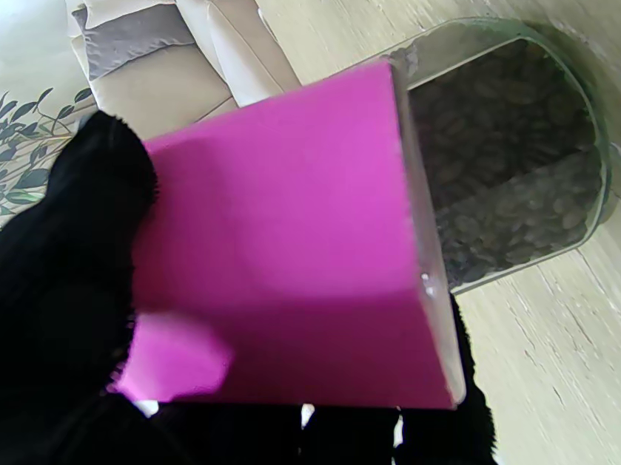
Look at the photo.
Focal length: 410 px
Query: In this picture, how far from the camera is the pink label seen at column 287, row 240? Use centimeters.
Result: about 8 centimeters
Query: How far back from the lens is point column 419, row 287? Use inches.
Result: about 3 inches
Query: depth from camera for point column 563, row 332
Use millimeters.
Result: about 263 millimeters
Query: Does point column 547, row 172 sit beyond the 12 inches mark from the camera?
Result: no
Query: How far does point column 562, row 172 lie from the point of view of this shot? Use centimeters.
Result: about 16 centimeters
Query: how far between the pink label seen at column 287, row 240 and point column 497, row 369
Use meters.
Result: about 0.37 meters
